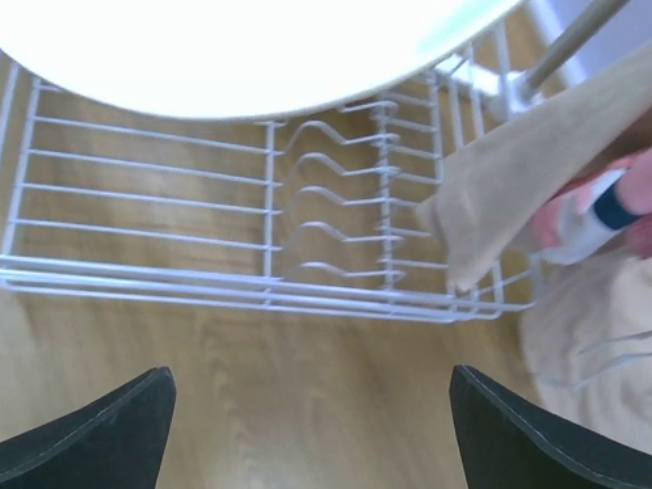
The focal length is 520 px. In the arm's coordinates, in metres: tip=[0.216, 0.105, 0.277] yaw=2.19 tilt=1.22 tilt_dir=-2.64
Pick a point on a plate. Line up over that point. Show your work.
Plate: pixel (217, 57)
Where the gripper would land: (216, 446)
Offset right in the picture ≈ -0.034 m
Offset up in the picture ≈ 0.072 m
Picture right, in the arm's axes = (cos(yaw), sin(yaw)) = (cos(2.19), sin(2.19)) = (-0.580, 0.814)
Picture up, in the arm's axes = (-sin(yaw), cos(yaw)) = (-0.814, -0.580)
Move = offset right × picture right + offset up × picture up = -0.034 × (-0.580, 0.814) + 0.072 × (-0.814, -0.580) = (-0.039, -0.069) m
Goal = tip + move = (0.216, 0.105) + (-0.039, -0.069) = (0.177, 0.036) m
Distance to move = √((-0.039)² + (-0.069)²) = 0.079 m
Lined up before moving (within 0.02 m)? 0.079 ≥ 0.02, so no
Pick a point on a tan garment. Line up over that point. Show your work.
Tan garment: pixel (608, 118)
Where the gripper would land: (216, 446)
Offset right in the picture ≈ 0.124 m
Offset up in the picture ≈ 0.112 m
Picture right, in the arm's axes = (cos(yaw), sin(yaw)) = (cos(2.19), sin(2.19)) = (-0.580, 0.814)
Picture up, in the arm's axes = (-sin(yaw), cos(yaw)) = (-0.814, -0.580)
Move = offset right × picture right + offset up × picture up = 0.124 × (-0.580, 0.814) + 0.112 × (-0.814, -0.580) = (-0.163, 0.036) m
Goal = tip + move = (0.216, 0.105) + (-0.163, 0.036) = (0.053, 0.141) m
Distance to move = √((-0.163)² + 0.036²) = 0.167 m
Lined up before moving (within 0.02 m)? 0.167 ≥ 0.02, so no
